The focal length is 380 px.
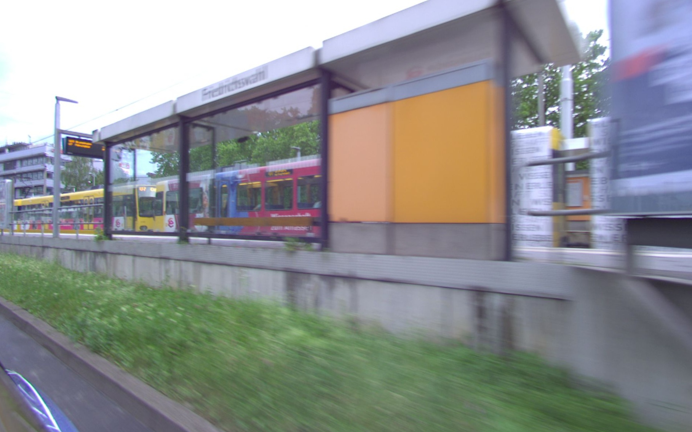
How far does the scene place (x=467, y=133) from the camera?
3.73m

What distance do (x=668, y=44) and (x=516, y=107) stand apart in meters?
1.44

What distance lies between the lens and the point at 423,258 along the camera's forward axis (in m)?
3.93

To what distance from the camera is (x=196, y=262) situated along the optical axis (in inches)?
264

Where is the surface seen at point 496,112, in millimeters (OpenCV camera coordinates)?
(1426, -956, 3618)

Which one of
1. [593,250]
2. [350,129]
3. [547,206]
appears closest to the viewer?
[547,206]

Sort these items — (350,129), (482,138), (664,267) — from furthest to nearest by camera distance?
(350,129)
(482,138)
(664,267)

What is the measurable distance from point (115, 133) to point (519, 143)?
28.6ft

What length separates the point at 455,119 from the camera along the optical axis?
150 inches

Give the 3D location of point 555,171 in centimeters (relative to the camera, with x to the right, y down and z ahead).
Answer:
(185, -39, 337)

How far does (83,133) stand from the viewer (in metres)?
12.0

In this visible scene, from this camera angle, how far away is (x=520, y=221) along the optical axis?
11.5 feet

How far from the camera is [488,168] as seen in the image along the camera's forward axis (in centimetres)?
361

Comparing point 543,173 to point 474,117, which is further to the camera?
point 474,117

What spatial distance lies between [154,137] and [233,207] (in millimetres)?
6375

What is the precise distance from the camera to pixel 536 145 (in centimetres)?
334

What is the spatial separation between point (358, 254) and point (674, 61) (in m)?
3.16

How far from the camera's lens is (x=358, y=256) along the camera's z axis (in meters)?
4.45

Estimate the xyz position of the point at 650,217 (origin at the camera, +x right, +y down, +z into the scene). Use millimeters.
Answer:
(1774, 8, 2227)

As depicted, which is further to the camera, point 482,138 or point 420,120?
point 420,120

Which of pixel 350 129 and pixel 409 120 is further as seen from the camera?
pixel 350 129

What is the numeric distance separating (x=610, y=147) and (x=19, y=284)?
10.1 metres

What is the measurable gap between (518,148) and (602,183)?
112 cm
